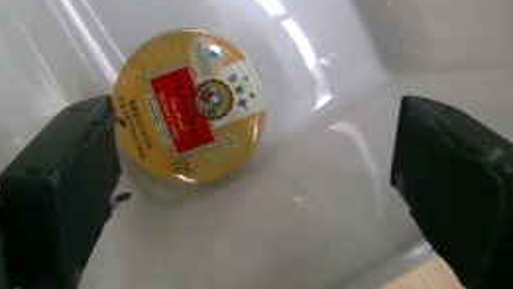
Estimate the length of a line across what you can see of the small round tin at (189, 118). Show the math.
True size ≈ 6.6 cm
Edges: (189, 30), (189, 181)
Size in pixels = 181 − 30 = 151 px
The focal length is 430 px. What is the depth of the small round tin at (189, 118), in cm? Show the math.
Depth = focal length × true size / size in pixels = 430 × 6.6 / 151 = 18.8 cm
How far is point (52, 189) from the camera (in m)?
0.07
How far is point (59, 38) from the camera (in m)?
0.21
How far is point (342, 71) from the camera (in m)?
0.22
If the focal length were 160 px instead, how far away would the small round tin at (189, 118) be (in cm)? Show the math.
Depth = focal length × true size / size in pixels = 160 × 6.6 / 151 = 7.0 cm
